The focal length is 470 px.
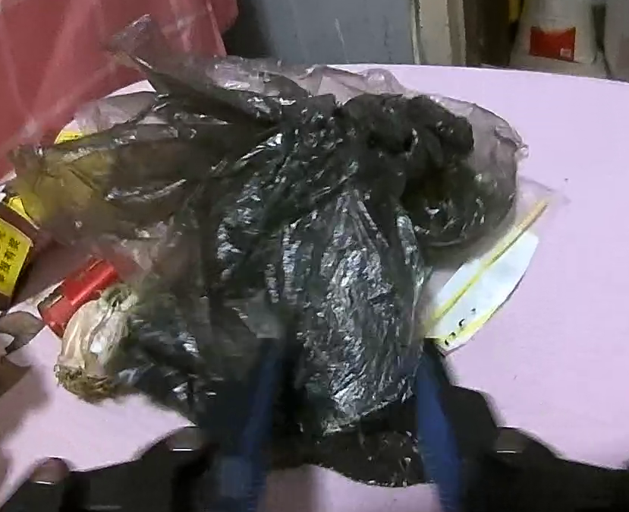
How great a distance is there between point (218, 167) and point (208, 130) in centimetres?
1.3

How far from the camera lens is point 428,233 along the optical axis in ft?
0.455

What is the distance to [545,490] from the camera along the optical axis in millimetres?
61

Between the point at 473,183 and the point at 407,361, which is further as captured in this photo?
the point at 473,183

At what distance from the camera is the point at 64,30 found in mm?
316

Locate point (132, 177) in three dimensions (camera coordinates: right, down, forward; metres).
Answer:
(-0.055, -0.023, 0.131)

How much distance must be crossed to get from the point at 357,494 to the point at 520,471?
0.049m

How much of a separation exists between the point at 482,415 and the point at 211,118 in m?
0.112

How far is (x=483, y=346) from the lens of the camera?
12.5 cm

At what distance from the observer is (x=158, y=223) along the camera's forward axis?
0.432 feet

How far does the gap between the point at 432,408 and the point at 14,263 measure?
18.1 centimetres

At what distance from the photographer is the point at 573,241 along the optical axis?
142 mm

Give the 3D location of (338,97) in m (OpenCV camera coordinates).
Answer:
(0.008, -0.053, 0.152)

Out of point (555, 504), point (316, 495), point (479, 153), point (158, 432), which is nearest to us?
point (555, 504)

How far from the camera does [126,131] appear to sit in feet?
0.427

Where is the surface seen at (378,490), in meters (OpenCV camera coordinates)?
(0.015, 0.058, 0.103)

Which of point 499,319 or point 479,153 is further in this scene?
point 479,153

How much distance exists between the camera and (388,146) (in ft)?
0.443

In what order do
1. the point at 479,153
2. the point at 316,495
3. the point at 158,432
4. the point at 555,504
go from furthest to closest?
the point at 479,153, the point at 158,432, the point at 316,495, the point at 555,504

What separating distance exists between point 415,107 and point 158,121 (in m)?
0.084

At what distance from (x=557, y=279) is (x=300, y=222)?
0.083m

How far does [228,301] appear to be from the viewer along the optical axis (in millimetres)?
118
